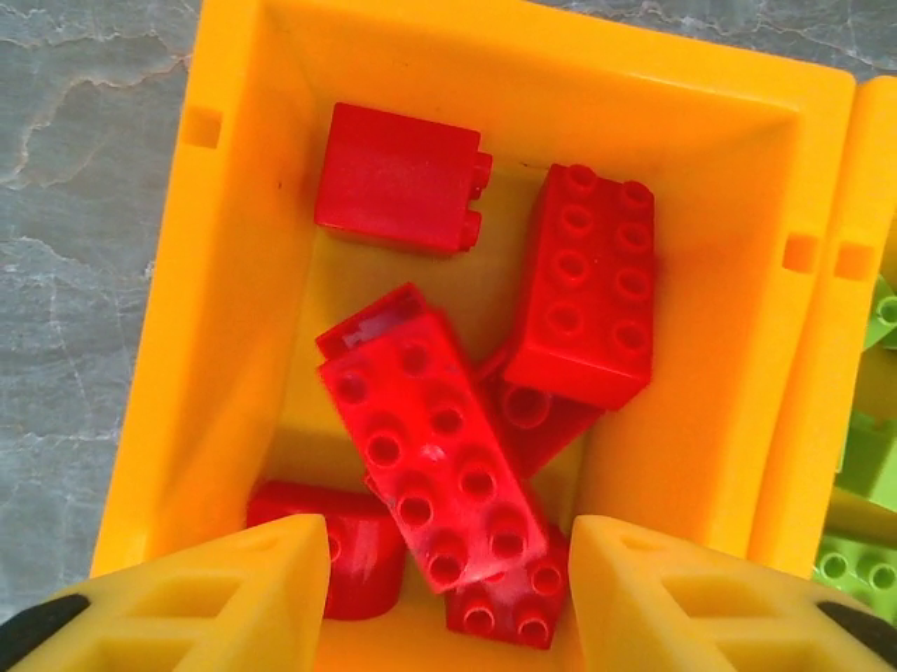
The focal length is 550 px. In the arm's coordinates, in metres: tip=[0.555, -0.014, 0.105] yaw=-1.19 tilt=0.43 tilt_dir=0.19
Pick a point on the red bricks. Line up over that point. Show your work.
Red bricks: pixel (436, 448)
Going straight down, the gripper lands at: (436, 479)
Offset right in the picture ≈ 0.000 m
Offset up in the picture ≈ 0.008 m
Picture right, in the arm's axes = (cos(yaw), sin(yaw)) = (cos(-1.19), sin(-1.19)) = (0.372, -0.928)
Picture up, in the arm's axes = (-sin(yaw), cos(yaw)) = (0.928, 0.372)
Move = offset right × picture right + offset up × picture up = 0.000 × (0.372, -0.928) + 0.008 × (0.928, 0.372) = (0.007, 0.003) m
Goal = tip + move = (0.555, -0.014) + (0.007, 0.003) = (0.562, -0.011) m
Length of the move = √(0.007² + 0.003²) = 0.008 m
Lined up before the move (within 0.02 m)? 0.008 < 0.02, so yes
